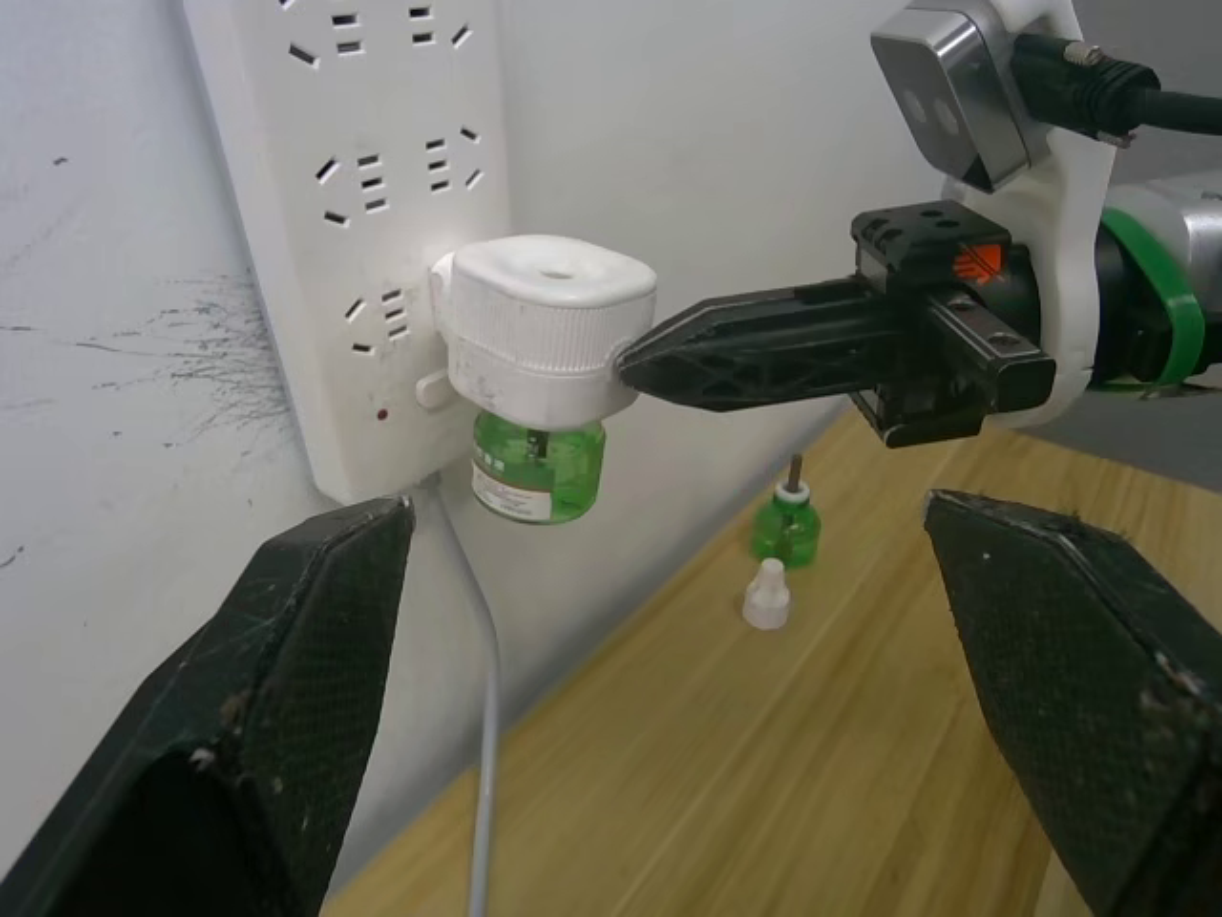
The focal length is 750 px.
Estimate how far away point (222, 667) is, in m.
0.063
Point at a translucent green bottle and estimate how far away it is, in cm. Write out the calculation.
Location: (537, 476)
Endpoints: (473, 464), (601, 477)
Apparent span = √((601 − 473)² + (477 − 464)²) = 129 px
Physical span ≈ 3.8 cm
Depth = focal length × physical span / apparent span = 750 × 3.8 / 129 = 22.1 cm
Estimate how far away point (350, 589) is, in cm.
7.9
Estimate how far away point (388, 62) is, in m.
0.195
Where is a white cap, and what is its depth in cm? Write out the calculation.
Location: (766, 610)
Endpoints: (761, 629), (777, 560)
Apparent span = √((777 − 761)² + (629 − 560)²) = 71 px
Physical span ≈ 3.6 cm
Depth = focal length × physical span / apparent span = 750 × 3.6 / 71 = 38.0 cm
